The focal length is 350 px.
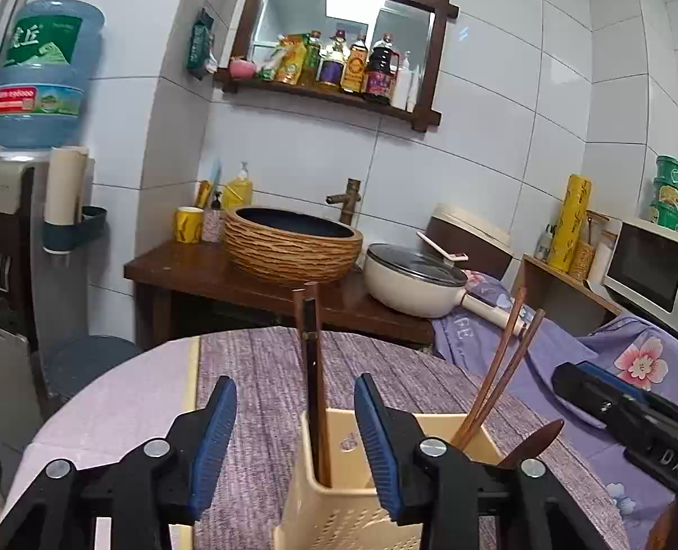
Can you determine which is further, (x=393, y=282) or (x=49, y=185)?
(x=393, y=282)

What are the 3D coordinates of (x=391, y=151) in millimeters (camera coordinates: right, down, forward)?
(187, -426, 1135)

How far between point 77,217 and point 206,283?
0.34m

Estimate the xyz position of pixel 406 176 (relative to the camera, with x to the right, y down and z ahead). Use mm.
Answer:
(240, -344, 1161)

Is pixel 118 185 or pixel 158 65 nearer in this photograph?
pixel 158 65

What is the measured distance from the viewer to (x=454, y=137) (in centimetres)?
112.7

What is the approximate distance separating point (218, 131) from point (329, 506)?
1.19 m

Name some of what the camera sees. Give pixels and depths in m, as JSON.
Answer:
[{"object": "purple striped table runner", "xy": [258, 364], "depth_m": 0.493}]

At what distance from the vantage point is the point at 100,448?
0.26m

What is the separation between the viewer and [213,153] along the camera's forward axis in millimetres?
1104

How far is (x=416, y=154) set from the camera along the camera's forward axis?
114.0 centimetres

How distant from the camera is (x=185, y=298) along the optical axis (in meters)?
0.86

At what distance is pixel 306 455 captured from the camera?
0.576ft

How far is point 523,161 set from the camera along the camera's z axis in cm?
115.4

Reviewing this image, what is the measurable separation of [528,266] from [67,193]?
4.937 feet

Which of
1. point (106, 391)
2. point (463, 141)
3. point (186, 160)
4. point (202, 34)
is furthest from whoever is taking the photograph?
point (463, 141)

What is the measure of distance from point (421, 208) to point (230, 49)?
0.88 meters

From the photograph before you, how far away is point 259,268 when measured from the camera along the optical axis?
0.81 meters
